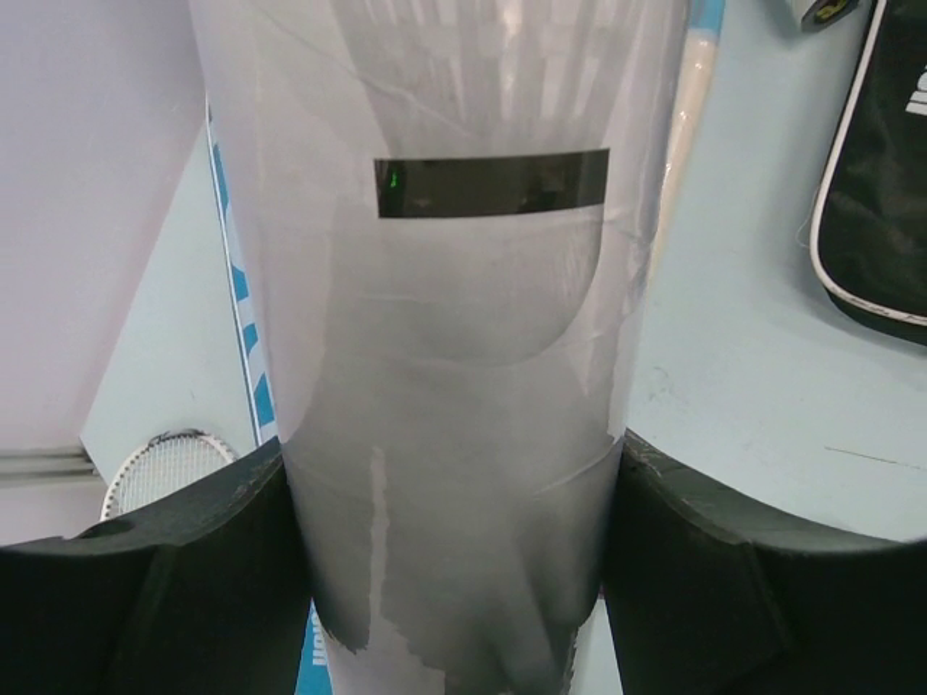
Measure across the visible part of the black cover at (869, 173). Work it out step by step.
True size ≈ 13.1 cm
Opposite edges: (869, 36), (869, 325)
Apparent size = 325 - 36 = 289 px
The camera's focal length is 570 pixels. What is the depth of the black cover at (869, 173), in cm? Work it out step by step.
Distance from the camera = focal length * true size / apparent size = 570 * 13.1 / 289 = 25.8 cm
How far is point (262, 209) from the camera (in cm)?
7.3
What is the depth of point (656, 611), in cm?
9.1
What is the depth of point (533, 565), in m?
0.09
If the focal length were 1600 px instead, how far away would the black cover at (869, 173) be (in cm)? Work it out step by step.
Distance from the camera = focal length * true size / apparent size = 1600 * 13.1 / 289 = 72.5 cm
